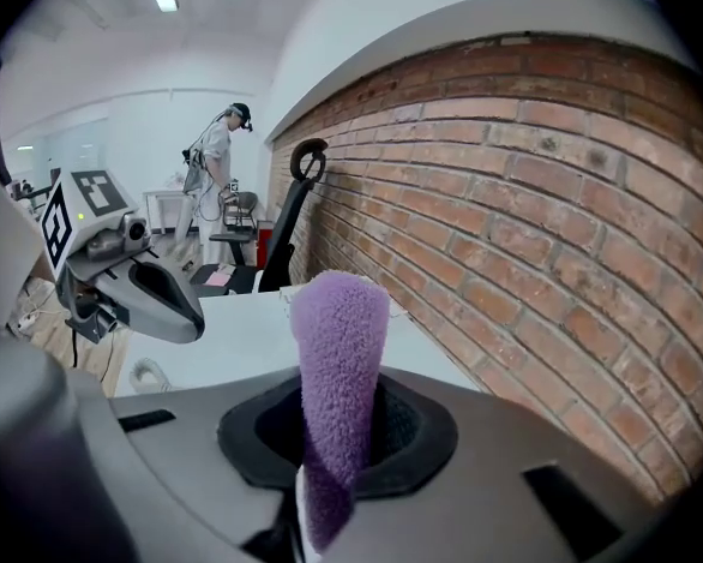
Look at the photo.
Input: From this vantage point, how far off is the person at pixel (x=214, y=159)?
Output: approximately 96.5 cm
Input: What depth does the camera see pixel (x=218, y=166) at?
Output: approximately 102.1 cm
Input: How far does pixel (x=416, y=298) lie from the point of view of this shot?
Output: approximately 44.0 cm
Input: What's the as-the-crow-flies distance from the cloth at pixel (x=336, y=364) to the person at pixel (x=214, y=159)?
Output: approximately 164.1 cm
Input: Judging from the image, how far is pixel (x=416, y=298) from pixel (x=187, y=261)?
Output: approximately 239.9 cm
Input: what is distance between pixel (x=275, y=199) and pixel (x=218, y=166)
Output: approximately 87.4 cm
